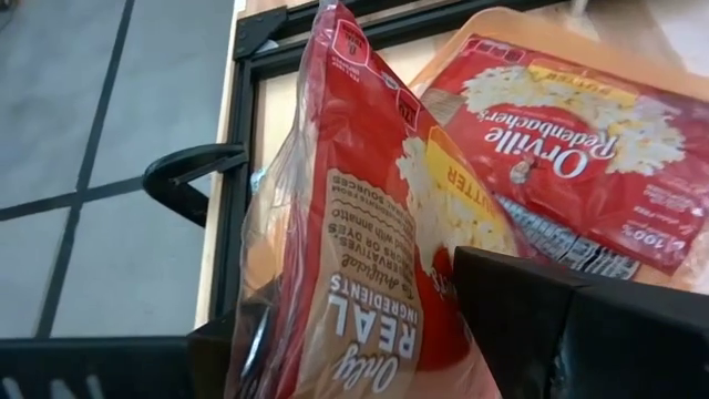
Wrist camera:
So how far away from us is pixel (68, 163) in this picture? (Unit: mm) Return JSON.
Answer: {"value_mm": 1552}
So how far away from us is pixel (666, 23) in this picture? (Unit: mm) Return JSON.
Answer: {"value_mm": 284}
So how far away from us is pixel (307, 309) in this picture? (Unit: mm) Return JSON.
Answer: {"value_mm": 77}
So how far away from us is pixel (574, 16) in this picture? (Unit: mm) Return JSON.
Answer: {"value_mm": 312}
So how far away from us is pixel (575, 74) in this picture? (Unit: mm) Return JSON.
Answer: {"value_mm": 215}
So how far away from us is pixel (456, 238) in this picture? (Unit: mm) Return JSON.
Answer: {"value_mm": 125}
